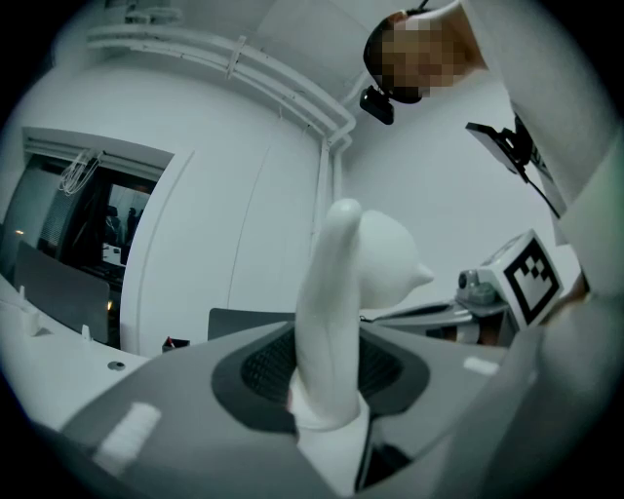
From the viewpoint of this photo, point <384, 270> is 97 millimeters away.
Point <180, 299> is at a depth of 555 millimeters.
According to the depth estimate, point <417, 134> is 968 millimeters from the camera.
